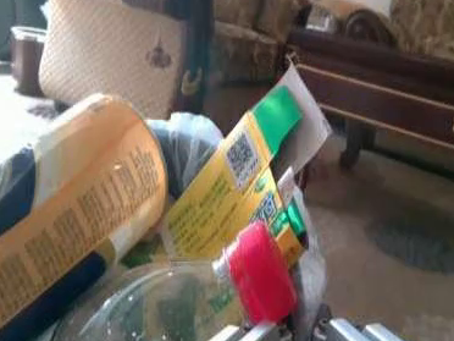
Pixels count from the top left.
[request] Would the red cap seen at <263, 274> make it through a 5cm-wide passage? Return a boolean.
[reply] true
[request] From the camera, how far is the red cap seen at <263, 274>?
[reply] 16.1cm
